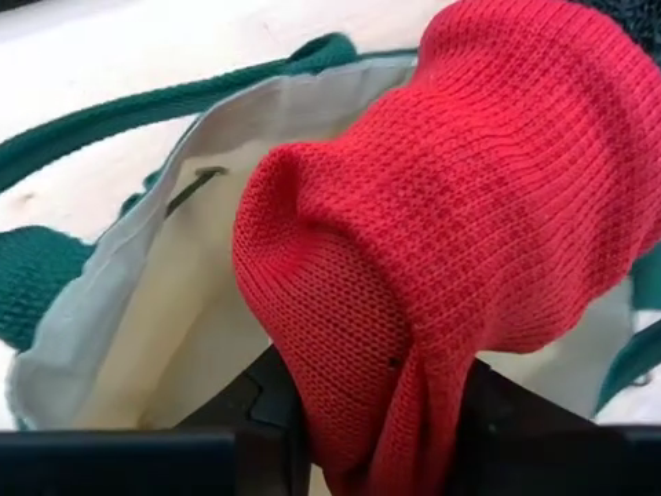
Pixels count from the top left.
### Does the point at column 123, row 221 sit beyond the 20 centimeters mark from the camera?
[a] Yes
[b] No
b

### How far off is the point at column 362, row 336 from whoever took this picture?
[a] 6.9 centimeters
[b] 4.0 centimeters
a

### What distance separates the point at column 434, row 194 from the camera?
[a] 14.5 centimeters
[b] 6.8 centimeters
b

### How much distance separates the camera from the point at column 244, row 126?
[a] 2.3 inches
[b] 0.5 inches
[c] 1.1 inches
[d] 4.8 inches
d

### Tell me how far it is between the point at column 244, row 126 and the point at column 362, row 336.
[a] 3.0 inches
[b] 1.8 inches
a

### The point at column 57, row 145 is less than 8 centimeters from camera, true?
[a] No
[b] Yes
a

